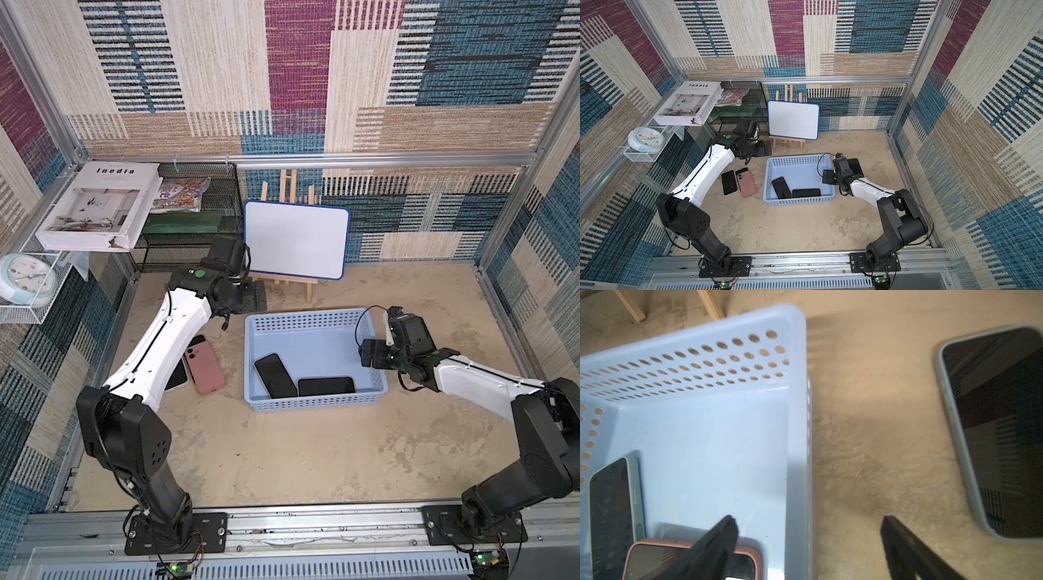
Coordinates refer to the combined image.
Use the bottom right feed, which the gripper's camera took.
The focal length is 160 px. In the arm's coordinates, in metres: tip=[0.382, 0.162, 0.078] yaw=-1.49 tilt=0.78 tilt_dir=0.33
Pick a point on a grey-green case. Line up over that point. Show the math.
Grey-green case: at (1001, 430)
Going straight down, the gripper lands at: (809, 526)
Gap right in the picture ~ 0.141 m
Gap up in the picture ~ 0.061 m
Picture right, in the arm's axes = (cos(yaw), sin(yaw)) = (cos(-1.49), sin(-1.49)) = (0.081, -0.997)
Picture up, in the arm's axes = (-sin(yaw), cos(yaw)) = (0.997, 0.081)
Move = gap right * picture right + gap up * picture up = 0.141 * (0.081, -0.997) + 0.061 * (0.997, 0.081) = (0.072, -0.136) m
Target = tip + move = (0.382, 0.162) + (0.072, -0.136) = (0.454, 0.026) m
Distance to move = sqrt(0.072**2 + (-0.136)**2) = 0.154 m
Lined up already (within 0.02 m)? 0.154 >= 0.02, so no
